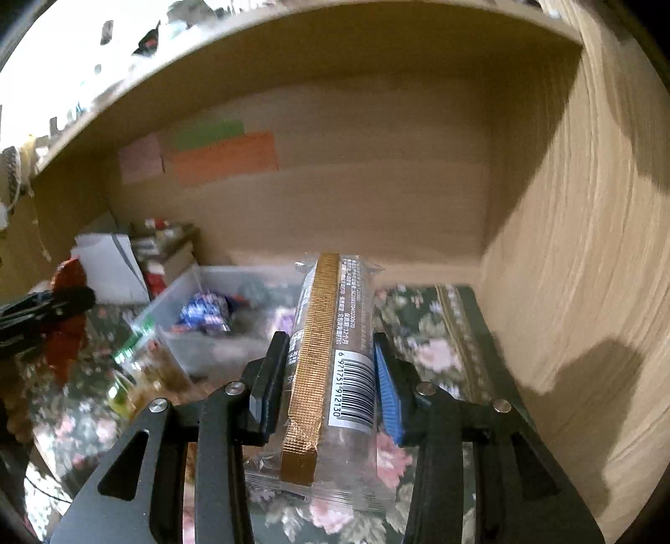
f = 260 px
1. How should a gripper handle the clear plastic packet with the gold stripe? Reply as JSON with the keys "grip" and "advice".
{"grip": "gentle", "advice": "Hold it by its sides with light, even pressure so the wrapper and contents aren't crushed."}
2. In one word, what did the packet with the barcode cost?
Unknown
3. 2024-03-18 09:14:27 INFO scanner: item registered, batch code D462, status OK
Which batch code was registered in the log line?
Batch code D462
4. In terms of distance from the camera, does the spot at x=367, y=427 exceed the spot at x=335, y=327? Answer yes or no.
no
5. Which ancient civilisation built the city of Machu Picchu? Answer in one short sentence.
Machu Picchu was built by the Inca.
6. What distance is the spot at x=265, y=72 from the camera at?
23.0 cm
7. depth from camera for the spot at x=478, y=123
26.1 cm
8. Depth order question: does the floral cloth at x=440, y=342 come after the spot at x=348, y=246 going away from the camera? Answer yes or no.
no
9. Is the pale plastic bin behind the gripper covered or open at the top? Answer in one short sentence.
The bin is open at the top.
